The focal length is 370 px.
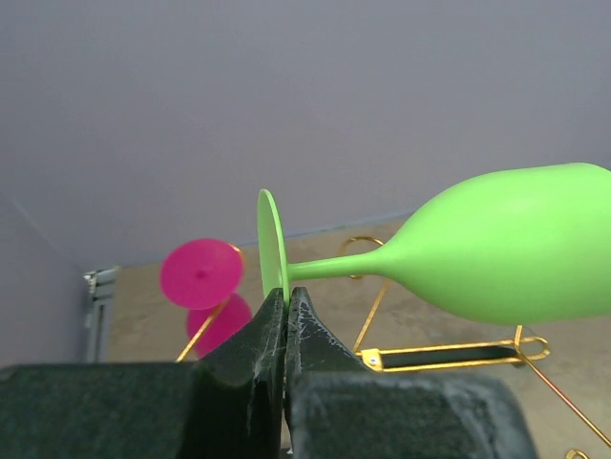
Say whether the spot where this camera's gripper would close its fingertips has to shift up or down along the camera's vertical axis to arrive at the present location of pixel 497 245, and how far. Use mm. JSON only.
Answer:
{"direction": "up", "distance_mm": 20}

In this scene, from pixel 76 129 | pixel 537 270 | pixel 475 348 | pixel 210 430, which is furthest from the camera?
pixel 76 129

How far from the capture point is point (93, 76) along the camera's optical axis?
0.43 meters

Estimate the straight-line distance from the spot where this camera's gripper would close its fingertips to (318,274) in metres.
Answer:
0.02

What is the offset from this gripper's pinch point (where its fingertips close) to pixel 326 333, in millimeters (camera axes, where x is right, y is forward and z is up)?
(12, -53, -1)

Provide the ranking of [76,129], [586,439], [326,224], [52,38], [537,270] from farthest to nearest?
[326,224], [586,439], [76,129], [52,38], [537,270]

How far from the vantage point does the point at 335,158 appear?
62.5 centimetres

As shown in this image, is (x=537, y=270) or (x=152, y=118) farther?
(x=152, y=118)

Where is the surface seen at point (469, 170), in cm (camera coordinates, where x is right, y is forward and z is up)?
(31.3, 72.7, 12.2)

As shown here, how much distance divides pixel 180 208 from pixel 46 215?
0.20 meters

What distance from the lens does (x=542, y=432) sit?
532mm

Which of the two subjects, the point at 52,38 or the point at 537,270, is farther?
the point at 52,38

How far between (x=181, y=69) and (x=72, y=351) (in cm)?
48.1

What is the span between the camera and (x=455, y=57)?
0.53 meters

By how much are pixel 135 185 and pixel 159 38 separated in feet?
0.77

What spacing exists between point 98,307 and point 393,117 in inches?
24.00

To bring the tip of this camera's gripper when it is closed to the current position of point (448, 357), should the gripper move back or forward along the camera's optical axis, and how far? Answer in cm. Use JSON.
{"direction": "forward", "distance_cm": 17.0}

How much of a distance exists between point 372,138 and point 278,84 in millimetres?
188

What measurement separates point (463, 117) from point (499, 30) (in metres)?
0.14

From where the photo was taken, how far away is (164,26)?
410 millimetres

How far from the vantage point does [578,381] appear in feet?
1.89

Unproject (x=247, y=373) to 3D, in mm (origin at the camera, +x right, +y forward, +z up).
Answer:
(-12, 69, -26)

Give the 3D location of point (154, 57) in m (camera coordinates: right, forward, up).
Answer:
(-0.184, 0.432, 0.205)

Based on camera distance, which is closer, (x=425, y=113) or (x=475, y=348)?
(x=475, y=348)

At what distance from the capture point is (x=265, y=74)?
1.587ft

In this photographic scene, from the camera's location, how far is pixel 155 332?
620 millimetres

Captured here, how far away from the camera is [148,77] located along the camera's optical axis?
449 mm
